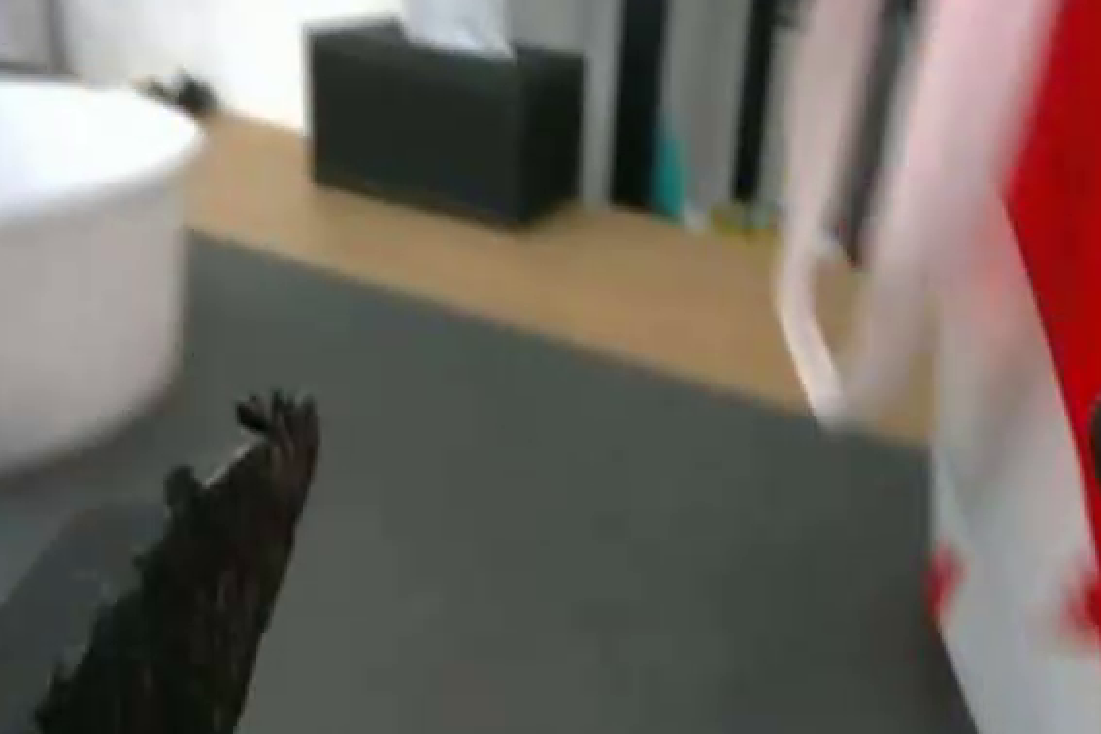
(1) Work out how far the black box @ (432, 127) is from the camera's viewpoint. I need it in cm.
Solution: 75.6 cm.
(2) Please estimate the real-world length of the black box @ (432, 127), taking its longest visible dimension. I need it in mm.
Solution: 226 mm.
